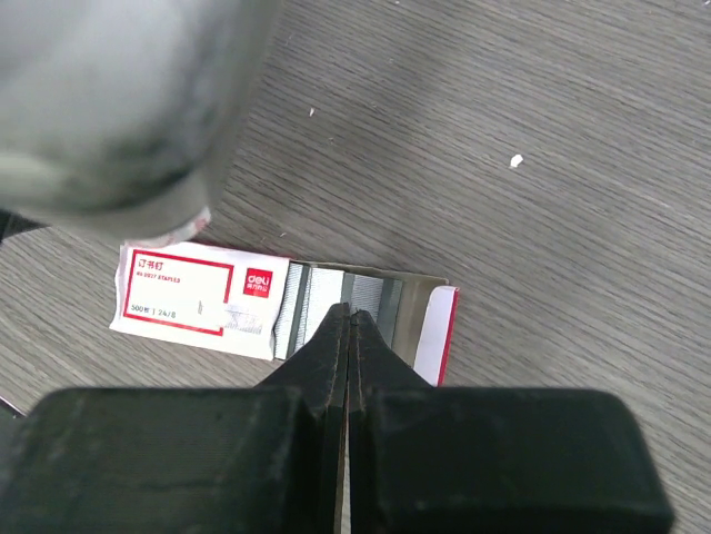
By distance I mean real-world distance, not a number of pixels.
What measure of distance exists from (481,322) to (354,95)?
0.325ft

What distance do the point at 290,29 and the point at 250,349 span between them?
129mm

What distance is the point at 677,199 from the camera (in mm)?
150

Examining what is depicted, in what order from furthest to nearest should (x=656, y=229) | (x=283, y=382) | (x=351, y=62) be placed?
(x=351, y=62)
(x=656, y=229)
(x=283, y=382)

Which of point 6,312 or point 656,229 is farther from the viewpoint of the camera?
point 6,312

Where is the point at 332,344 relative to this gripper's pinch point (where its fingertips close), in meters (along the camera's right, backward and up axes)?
(-0.003, 0.041, -0.001)

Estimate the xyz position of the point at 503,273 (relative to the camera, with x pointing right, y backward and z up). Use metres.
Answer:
(0.053, -0.157, -0.002)

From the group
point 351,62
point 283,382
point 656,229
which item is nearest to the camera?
point 283,382

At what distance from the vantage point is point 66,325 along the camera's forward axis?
18.5 centimetres

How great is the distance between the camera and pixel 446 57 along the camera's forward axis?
165mm

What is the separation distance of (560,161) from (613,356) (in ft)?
0.233

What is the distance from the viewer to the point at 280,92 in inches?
6.87

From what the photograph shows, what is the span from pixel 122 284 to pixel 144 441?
16.9cm

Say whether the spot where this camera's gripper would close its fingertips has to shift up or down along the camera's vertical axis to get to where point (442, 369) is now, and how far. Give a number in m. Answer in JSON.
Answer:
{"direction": "down", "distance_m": 0.019}

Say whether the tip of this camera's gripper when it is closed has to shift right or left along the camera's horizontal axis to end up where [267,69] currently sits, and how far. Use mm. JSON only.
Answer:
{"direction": "left", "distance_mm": 34}

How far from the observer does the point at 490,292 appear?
158 millimetres

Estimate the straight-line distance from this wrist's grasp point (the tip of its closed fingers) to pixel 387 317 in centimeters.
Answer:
1.7

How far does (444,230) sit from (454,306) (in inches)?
1.10

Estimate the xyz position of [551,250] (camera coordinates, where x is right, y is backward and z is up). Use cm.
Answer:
(7.0, -15.5, 0.6)

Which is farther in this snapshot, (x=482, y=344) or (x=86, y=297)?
(x=86, y=297)

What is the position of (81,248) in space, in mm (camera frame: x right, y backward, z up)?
(-118, -185, 8)

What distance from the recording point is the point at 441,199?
6.39 inches

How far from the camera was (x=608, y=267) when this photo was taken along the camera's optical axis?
0.152 m

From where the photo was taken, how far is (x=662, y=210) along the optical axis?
5.91 inches

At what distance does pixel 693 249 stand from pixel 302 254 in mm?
139

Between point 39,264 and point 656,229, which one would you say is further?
point 39,264

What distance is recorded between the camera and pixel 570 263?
0.154 metres
